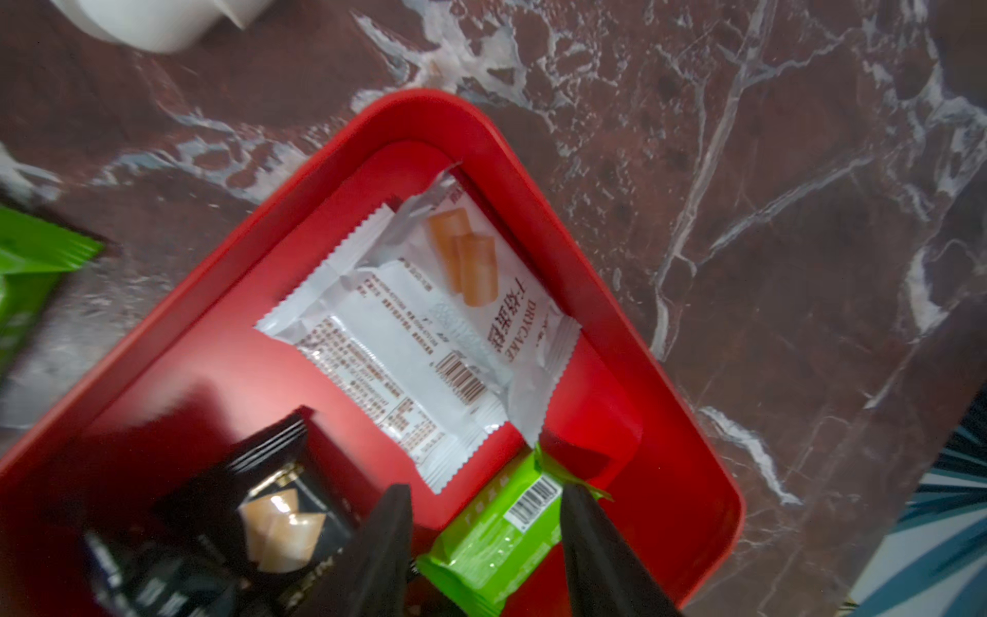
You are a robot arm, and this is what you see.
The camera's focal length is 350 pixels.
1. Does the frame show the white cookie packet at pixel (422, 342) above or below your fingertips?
Above.
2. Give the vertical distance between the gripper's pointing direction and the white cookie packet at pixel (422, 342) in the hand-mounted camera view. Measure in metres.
0.019m up.
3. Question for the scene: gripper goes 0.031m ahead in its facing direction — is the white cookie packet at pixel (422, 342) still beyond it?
Yes.
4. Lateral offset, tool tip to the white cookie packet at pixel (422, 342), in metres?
0.024m left.
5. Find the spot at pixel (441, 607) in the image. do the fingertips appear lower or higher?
Higher.
